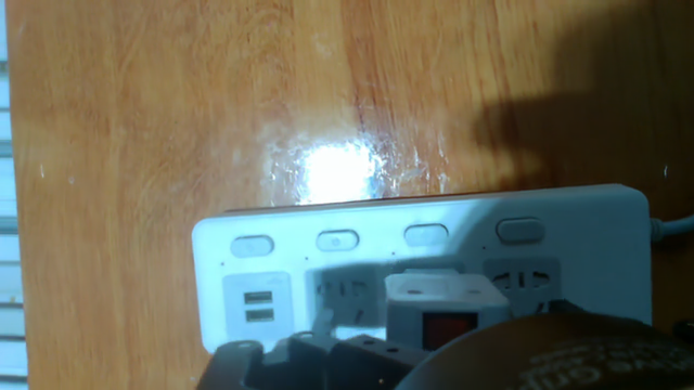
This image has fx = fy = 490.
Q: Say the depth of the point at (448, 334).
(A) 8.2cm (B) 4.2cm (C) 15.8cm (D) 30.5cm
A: C
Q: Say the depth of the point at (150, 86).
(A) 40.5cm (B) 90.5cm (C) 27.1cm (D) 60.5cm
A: C
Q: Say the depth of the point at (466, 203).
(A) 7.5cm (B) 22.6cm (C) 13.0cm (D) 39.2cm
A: B
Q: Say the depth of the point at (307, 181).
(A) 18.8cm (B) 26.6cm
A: B
